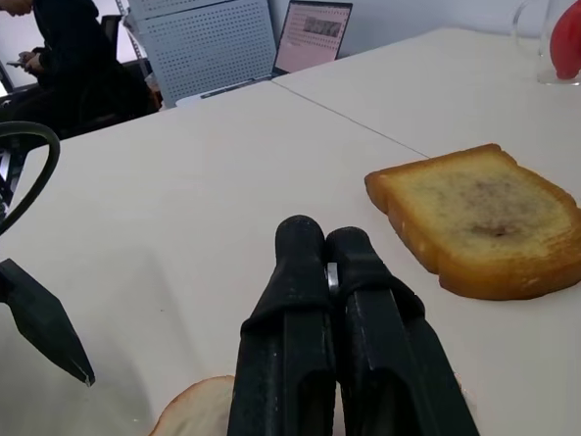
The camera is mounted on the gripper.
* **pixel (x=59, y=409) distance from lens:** 19.6 centimeters
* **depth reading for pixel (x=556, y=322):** 19.5 centimeters
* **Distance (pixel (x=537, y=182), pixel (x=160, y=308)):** 26.3 centimeters
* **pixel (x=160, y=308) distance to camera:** 24.4 centimeters
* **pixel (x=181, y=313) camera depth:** 23.8 centimeters
